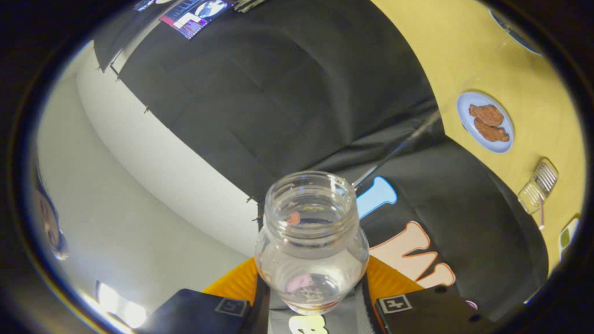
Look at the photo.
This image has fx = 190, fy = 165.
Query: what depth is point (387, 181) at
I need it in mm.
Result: 761 mm
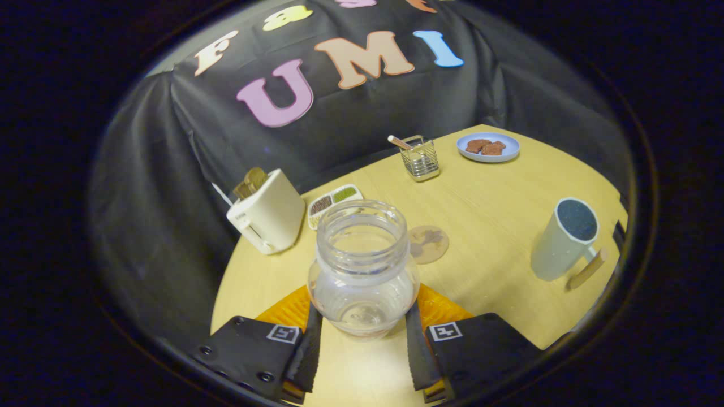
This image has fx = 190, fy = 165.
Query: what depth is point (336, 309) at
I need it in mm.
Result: 86 mm
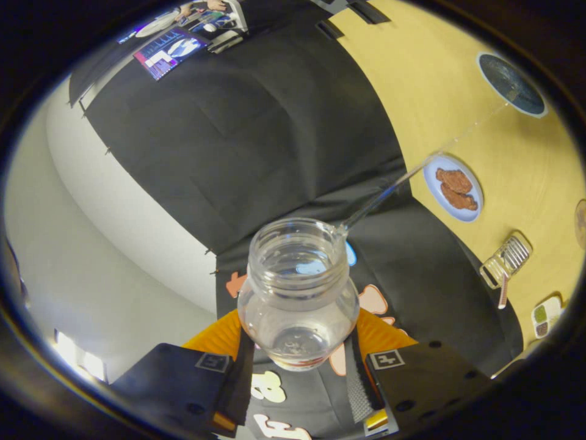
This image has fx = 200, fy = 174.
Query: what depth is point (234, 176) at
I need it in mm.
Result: 1072 mm
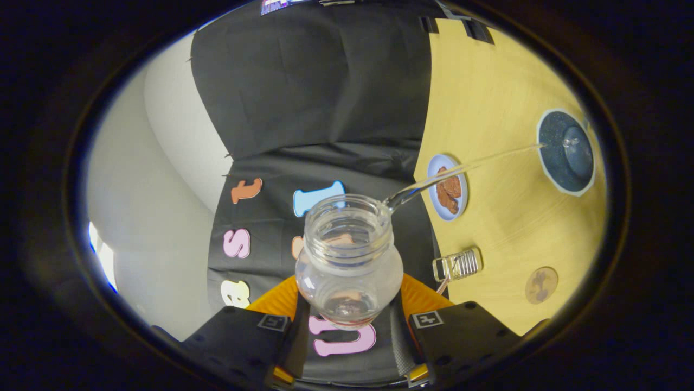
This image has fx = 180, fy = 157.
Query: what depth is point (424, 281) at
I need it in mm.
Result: 573 mm
